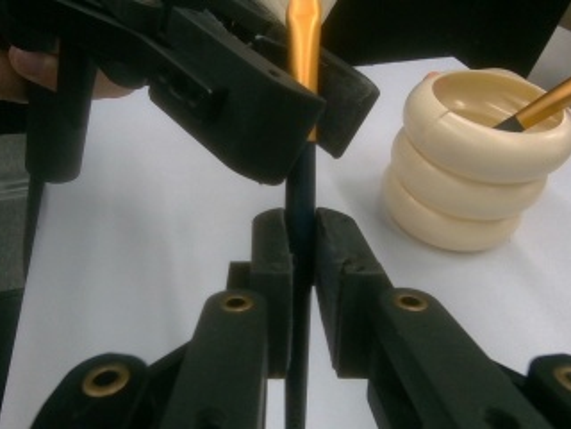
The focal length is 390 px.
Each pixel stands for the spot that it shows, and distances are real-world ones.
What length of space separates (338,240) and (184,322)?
7.17 inches

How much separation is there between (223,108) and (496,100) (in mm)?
276

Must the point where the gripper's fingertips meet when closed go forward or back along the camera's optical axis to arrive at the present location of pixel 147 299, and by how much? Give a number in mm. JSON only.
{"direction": "forward", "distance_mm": 132}

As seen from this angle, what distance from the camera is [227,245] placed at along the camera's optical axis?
27.8 centimetres

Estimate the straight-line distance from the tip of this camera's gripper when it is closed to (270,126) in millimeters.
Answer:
41

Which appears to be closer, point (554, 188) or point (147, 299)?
point (147, 299)

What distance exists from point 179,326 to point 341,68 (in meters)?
0.182

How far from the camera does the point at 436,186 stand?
25.6 cm

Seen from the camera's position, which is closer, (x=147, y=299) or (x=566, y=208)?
(x=147, y=299)

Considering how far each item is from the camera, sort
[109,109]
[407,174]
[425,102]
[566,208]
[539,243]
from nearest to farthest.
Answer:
[425,102]
[407,174]
[539,243]
[566,208]
[109,109]

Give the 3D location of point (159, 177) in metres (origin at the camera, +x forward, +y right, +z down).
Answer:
(0.324, -0.107, -0.031)

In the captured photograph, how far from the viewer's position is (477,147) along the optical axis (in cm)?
22.7

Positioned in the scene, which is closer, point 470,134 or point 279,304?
point 279,304

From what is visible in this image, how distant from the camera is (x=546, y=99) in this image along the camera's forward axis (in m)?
0.243

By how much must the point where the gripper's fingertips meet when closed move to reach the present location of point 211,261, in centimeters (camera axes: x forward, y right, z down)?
(15.6, -5.4, 2.6)

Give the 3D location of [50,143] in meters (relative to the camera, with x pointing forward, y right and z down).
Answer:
(0.178, -0.112, -0.034)

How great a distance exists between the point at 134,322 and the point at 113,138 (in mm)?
199

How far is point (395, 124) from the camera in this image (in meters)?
0.403

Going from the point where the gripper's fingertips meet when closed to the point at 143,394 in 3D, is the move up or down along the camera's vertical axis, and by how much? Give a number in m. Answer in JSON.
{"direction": "down", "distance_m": 0.018}

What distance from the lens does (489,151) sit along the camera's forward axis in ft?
0.738

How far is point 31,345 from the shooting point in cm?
21.7

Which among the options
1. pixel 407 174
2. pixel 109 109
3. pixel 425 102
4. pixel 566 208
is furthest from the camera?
pixel 109 109

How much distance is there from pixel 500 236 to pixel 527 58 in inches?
63.09

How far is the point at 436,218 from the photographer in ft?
0.891

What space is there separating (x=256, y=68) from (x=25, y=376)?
0.223 meters

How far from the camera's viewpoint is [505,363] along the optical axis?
0.232 metres

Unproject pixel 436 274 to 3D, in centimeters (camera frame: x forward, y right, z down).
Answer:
(27.4, 10.4, 4.1)
